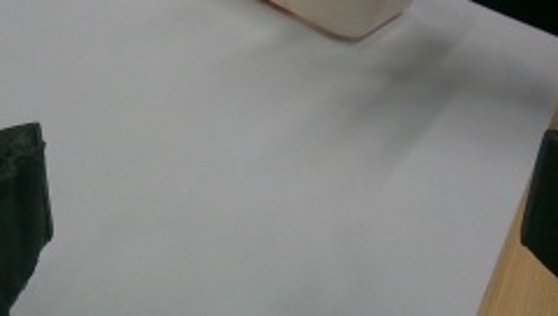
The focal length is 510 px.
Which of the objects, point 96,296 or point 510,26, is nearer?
point 96,296

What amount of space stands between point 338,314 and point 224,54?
185mm

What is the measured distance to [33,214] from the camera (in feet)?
0.262

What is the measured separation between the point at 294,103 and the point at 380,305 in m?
0.133

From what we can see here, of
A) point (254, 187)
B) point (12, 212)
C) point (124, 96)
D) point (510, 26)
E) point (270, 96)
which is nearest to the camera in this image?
point (12, 212)

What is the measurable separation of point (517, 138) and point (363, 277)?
18.0 cm

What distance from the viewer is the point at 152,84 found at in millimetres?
278

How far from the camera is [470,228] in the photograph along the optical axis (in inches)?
10.23

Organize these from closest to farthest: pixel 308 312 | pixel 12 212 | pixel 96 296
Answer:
pixel 12 212, pixel 96 296, pixel 308 312

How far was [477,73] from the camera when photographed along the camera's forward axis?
1.301 feet

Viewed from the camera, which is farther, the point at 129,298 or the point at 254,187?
the point at 254,187

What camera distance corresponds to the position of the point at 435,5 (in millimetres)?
488

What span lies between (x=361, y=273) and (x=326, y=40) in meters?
0.206

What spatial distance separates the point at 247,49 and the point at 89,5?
0.360ft

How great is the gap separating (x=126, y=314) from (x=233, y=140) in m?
0.111

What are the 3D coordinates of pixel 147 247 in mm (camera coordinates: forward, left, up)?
(199, 52, -35)

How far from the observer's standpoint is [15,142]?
0.075m

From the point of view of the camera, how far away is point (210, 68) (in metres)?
0.306

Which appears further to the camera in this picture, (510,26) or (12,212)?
(510,26)

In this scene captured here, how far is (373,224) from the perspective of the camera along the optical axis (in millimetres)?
244

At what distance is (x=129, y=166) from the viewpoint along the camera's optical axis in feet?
0.749

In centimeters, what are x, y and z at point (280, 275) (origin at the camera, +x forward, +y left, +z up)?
(20.7, 0.0, -4.7)

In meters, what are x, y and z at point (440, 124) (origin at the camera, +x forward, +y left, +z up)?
(0.326, -0.101, 0.022)
